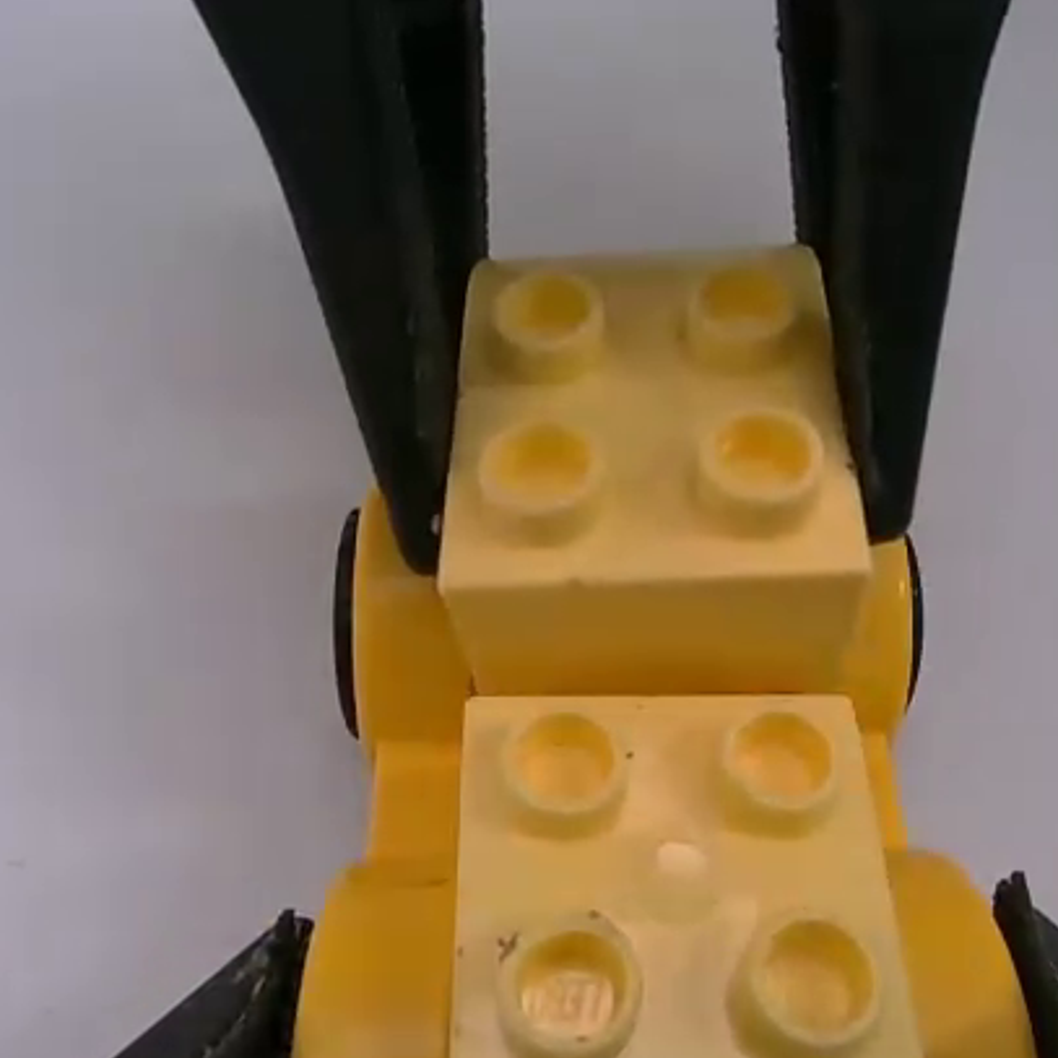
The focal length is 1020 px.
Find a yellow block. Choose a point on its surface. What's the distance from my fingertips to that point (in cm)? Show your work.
Where the fingertips would meet: pixel (622, 976), depth: about 9.5 cm
Yellow block: pixel (684, 1033), depth: about 6.7 cm
Forward = object depth - fingertip depth = 6.7 - 9.5 = -2.8 cm
Right of the fingertips: about 0.4 cm
Down from the fingertips: about -0.6 cm
Total distance = sqrt(forward^2 + right^2 + down^2) = sqrt((-2.8)^2 + 0.4^2 + (-0.6)^2) = 2.9 cm
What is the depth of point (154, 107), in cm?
20.8
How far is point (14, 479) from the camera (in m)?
0.149
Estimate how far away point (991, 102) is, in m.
0.212
